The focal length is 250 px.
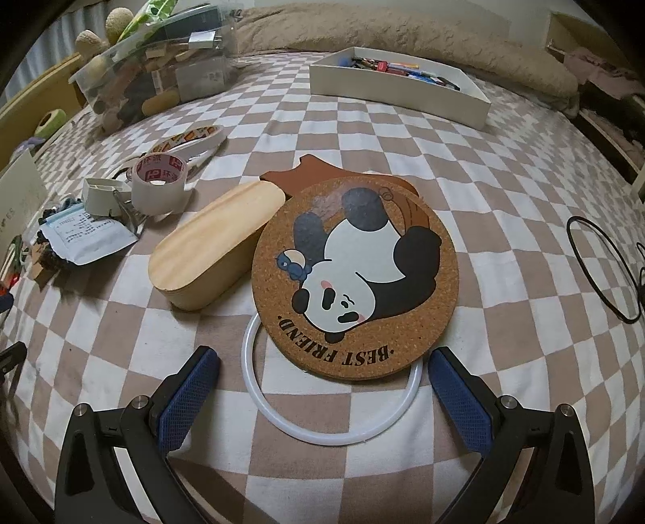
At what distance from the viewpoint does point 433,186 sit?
0.174 m

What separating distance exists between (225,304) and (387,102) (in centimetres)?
34.0

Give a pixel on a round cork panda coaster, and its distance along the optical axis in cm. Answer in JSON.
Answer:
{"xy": [354, 278], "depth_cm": 10.6}

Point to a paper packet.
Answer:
(84, 233)

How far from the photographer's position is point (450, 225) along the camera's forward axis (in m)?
0.151

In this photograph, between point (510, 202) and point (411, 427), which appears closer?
point (411, 427)

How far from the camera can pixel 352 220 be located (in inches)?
4.44

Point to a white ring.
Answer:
(282, 419)

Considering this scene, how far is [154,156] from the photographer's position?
0.139 m

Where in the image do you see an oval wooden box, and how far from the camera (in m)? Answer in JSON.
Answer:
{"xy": [214, 250], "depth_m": 0.110}

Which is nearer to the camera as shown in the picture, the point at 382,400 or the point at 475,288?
the point at 382,400

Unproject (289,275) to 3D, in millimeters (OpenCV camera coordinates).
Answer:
(-16, -1, 109)

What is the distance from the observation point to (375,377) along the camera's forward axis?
96mm

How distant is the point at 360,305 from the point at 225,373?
0.068 meters

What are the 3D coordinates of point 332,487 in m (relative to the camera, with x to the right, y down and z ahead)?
(0.003, 0.085, 0.075)

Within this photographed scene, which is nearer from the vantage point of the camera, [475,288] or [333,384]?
[333,384]

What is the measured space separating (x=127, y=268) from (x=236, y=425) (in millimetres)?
128

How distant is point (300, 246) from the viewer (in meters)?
0.112

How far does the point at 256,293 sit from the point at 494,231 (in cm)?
16.4

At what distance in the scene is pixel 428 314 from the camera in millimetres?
99

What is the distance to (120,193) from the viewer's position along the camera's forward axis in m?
0.132
